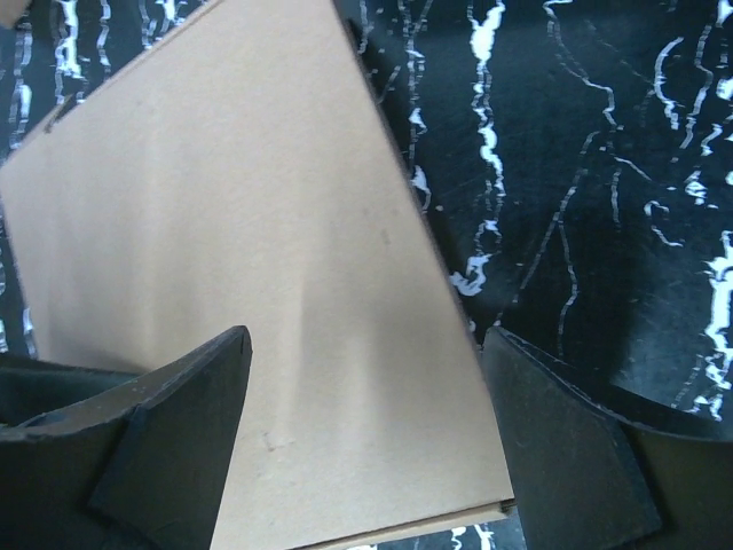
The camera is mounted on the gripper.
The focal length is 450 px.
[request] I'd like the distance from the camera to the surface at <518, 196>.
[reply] approximately 22.1 cm
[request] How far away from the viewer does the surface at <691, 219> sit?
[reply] approximately 19.4 cm
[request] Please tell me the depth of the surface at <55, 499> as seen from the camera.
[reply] approximately 5.8 cm
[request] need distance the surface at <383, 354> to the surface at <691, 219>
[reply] approximately 14.7 cm
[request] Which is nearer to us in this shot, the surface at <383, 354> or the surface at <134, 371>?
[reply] the surface at <383, 354>
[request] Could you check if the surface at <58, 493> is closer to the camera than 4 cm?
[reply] no
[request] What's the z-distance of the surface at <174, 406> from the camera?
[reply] approximately 9.2 cm
